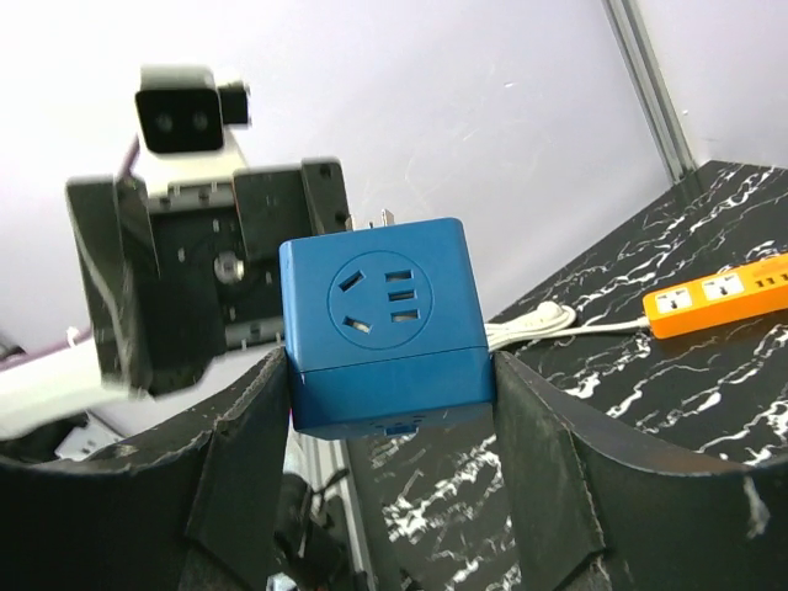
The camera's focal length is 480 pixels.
Operator: Shifting my gaze from the orange power strip at [751, 289] to the blue cube plug at [387, 339] in this shot, do my eyes move right or left?
Robot: left
Operator: After mirroring the image horizontally, which of the two has the smaller x coordinate, the orange power strip at [751, 289] or the blue cube plug at [387, 339]?
Robot: the orange power strip
